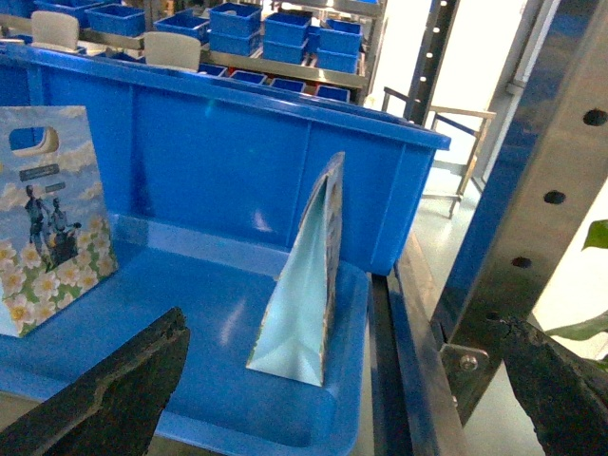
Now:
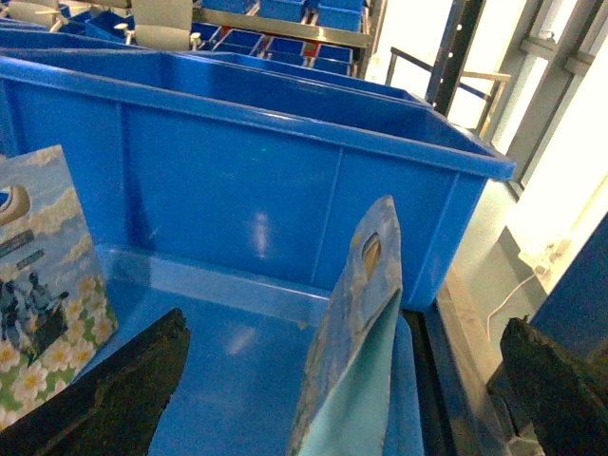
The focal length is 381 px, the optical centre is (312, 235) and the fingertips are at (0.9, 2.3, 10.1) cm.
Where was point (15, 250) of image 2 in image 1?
[45, 176]
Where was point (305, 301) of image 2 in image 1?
[280, 258]
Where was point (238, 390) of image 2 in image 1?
[221, 325]
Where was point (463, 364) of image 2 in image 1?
[412, 305]
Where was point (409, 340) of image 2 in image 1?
[366, 286]
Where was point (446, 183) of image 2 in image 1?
[397, 155]
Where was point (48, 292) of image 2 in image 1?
[66, 218]
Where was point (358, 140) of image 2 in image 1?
[322, 116]
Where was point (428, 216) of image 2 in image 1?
[383, 184]
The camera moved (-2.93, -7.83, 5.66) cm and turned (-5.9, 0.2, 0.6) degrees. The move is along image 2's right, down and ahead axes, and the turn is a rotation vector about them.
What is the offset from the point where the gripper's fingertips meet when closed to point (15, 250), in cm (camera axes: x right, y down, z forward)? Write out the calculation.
Match in image 1: (45, 176)
Lens distortion: small
With the camera's turn undone = (45, 176) rotated by (5.9, -0.2, -0.6) degrees = (36, 138)
Parallax in y = 138 - 250 = -112 px
Pixels from centre = 138 - 235 = -97 px
Depth = (focal length · move down - pixels from centre · move ahead) / parallax = (381 · (-7.83) - (-97) · 5.66) / (-112) = (-2983.23 - (-549.02)) / (-112) = -2434.21 / (-112) = 21.7 cm
Right of the camera ≈ -17.2 cm
Down from the camera ≈ 0.8 cm
Offset = (right, down, depth) - fingertips = (-17.2, 0.8, 21.7) - (0.9, 2.3, 10.1) = (-18.1, -1.5, 11.6) cm
If I closed now, would that point be between the fingertips? no
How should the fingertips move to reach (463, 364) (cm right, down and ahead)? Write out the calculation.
Match in image 1: (412, 305)
Lens distortion: small
With the camera's turn undone = (412, 305) rotated by (5.9, -0.2, -0.6) degrees = (410, 264)
Parallax in y = 264 - 364 = -100 px
Pixels from centre = 264 - 235 = 29 px
Depth = (focal length · move down - pixels from centre · move ahead) / parallax = (381 · (-7.83) - 29 · 5.66) / (-100) = (-2983.23 - 164.14) / (-100) = -3147.37 / (-100) = 31.5 cm
Right of the camera = (x - centre x) · depth / focal length = (463 - 312) · 31.5 / 381 = 12.5 cm
Down from the camera = (y - centre y) · depth / focal length = (364 - 235) · 31.5 / 381 = 10.7 cm
Offset = (right, down, depth) - fingertips = (12.5, 10.7, 31.5) - (0.9, 2.3, 10.1) = (11.6, 8.4, 21.4) cm
If I closed now, would that point be between the fingertips? no
